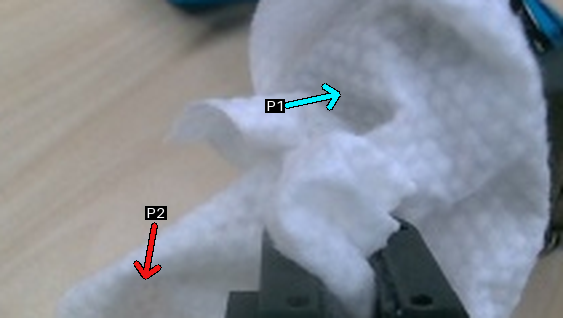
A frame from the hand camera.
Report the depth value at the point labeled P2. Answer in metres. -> Roughly 0.099 m.
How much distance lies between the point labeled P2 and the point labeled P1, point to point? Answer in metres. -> Around 0.045 m, point to point.
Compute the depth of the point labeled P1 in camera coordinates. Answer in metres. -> Roughly 0.096 m.
